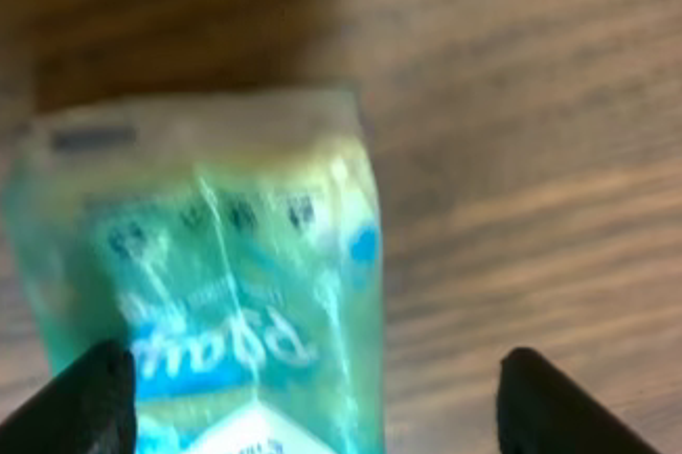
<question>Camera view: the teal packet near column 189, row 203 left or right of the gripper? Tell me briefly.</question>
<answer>The teal packet near column 189, row 203 lies to the gripper's left.</answer>
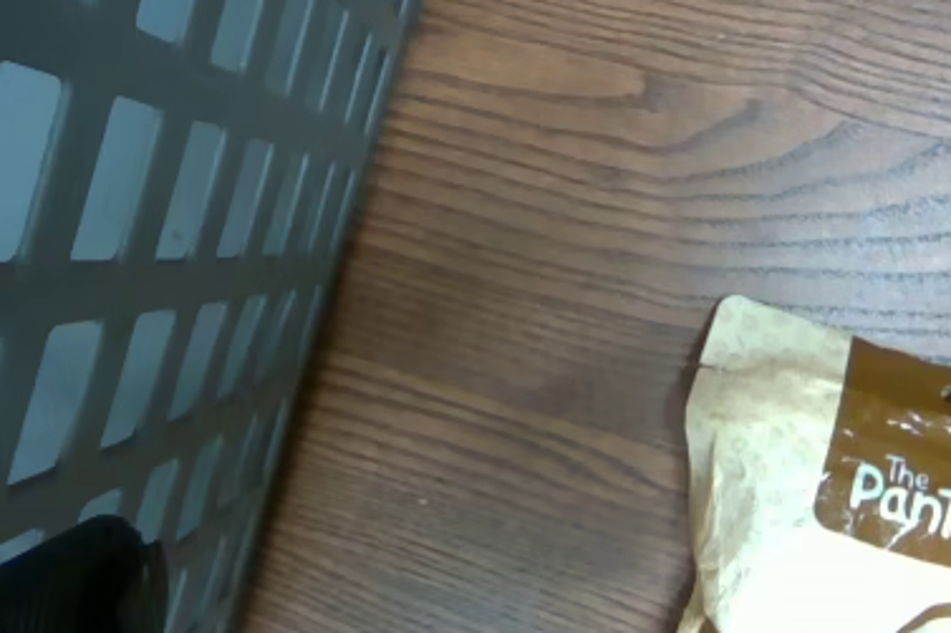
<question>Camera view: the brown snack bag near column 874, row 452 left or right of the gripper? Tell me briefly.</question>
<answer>The brown snack bag near column 874, row 452 lies to the gripper's right.</answer>
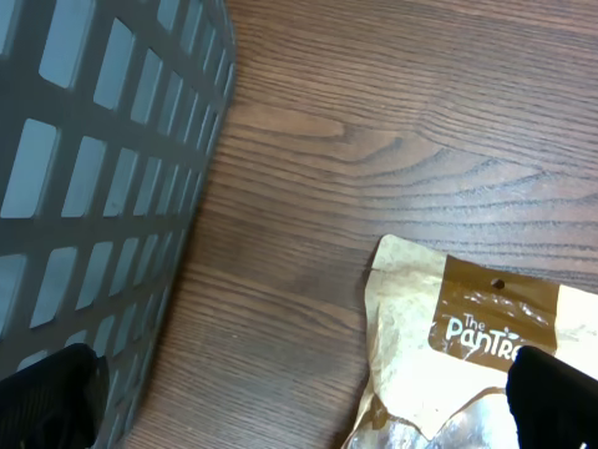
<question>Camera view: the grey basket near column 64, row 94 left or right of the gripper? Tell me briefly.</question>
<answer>The grey basket near column 64, row 94 lies to the gripper's left.</answer>
